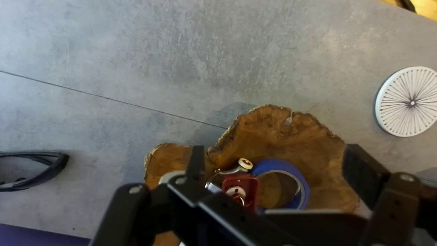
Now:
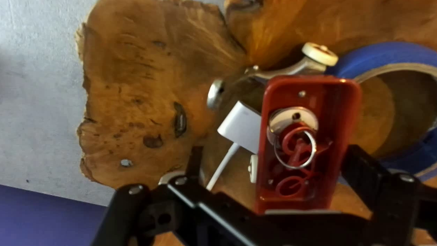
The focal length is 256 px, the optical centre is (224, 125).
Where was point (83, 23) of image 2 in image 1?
[151, 154]
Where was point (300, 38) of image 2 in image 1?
[237, 157]
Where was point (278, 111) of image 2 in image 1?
[229, 187]
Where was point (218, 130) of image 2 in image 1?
hidden
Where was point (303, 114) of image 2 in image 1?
[239, 189]
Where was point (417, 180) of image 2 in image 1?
on the gripper
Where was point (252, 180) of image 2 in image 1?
hidden
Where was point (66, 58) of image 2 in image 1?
[122, 158]
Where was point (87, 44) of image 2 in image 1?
[150, 162]
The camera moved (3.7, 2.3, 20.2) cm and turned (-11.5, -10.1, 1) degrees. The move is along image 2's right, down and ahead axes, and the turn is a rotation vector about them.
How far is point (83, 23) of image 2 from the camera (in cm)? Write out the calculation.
Match in image 1: (151, 154)
Lens distortion: small
With the camera's turn undone = (151, 154) rotated by (11.5, 10.1, -1) degrees = (198, 103)
Disparity in x = 198 - 83 = 115 px
Pixels from centre = 198 - 224 = -26 px
Depth = (focal length · move right - pixels from centre · move ahead) / disparity = (256 · 3.7 - (-26) · 20.2) / 115 = (947.2 - (-525.2)) / 115 = 1472.4 / 115 = 12.8 cm
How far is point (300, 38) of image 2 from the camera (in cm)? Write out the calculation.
Match in image 1: (237, 157)
Lens distortion: small
With the camera's turn undone = (237, 157) rotated by (11.5, 10.1, -1) degrees = (283, 105)
Disparity in y = 105 - 38 = 67 px
Pixels from centre = 105 - 125 = -20 px
Depth = (focal length · move down - pixels from centre · move ahead) / disparity = (256 · 2.3 - (-20) · 20.2) / 67 = (588.8 - (-404)) / 67 = 992.8 / 67 = 14.8 cm
